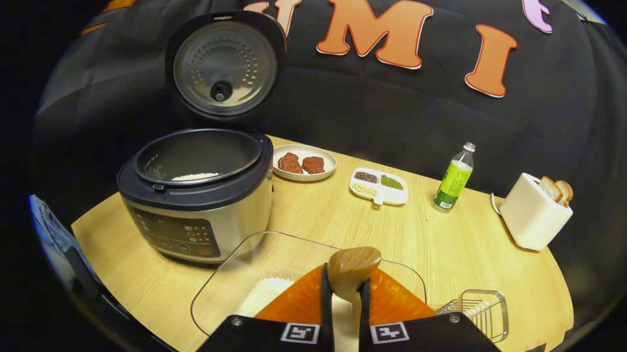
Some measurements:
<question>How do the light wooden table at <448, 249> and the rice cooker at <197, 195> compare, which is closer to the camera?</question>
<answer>the rice cooker</answer>
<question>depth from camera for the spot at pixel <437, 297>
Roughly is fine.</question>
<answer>25 cm</answer>
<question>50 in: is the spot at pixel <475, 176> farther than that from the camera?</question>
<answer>no</answer>
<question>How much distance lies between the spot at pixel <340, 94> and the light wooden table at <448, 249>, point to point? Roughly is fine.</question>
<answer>64 cm</answer>
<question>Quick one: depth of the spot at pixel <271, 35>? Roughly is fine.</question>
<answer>25 cm</answer>
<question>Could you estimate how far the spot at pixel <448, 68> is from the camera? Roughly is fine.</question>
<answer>51 cm</answer>
